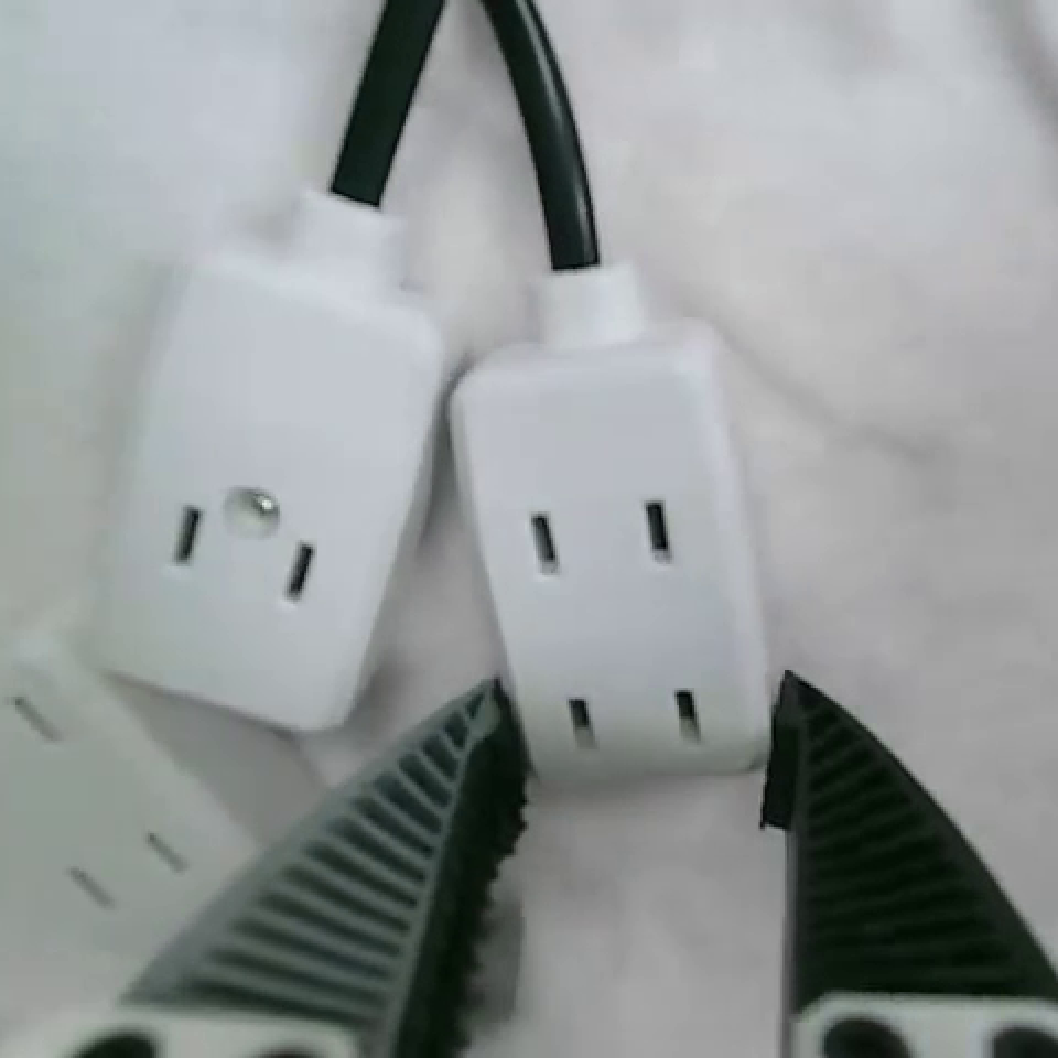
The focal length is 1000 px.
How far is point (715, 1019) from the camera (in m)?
0.146
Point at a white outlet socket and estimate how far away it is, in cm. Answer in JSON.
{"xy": [609, 554], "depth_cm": 10.8}
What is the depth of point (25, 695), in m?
0.116
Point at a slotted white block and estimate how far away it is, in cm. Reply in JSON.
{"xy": [34, 816], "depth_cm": 12.2}
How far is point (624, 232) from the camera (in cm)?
10.4
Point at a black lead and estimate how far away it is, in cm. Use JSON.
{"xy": [541, 157], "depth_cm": 9.9}
